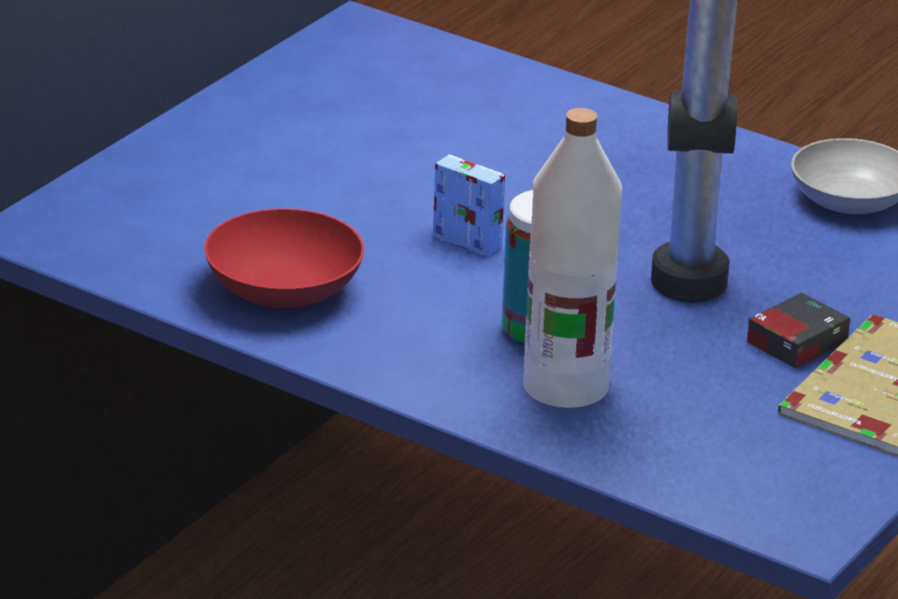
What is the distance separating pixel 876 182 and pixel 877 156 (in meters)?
0.032

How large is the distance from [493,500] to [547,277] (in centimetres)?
103.7

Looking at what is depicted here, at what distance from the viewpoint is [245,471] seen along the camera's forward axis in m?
4.280

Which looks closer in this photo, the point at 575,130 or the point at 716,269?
the point at 575,130

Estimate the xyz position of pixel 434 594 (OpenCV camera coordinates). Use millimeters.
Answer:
(-18, 365, 4093)

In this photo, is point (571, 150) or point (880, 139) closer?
point (571, 150)

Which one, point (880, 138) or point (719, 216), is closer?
point (719, 216)

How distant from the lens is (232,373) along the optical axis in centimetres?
417.6

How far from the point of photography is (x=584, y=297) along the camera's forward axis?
3.280m

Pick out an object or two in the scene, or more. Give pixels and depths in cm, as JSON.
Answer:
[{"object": "box", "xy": [469, 205], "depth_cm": 358.2}]

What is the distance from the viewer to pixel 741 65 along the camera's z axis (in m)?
5.363

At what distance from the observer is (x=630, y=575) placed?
4.142 metres

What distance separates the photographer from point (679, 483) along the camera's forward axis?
10.613 feet

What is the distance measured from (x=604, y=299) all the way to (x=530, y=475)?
19.2cm

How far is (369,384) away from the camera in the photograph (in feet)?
11.062

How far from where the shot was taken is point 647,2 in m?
5.552

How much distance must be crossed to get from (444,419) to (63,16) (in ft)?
2.231

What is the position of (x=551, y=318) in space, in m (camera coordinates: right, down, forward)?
(0.102, 0.019, 3.297)
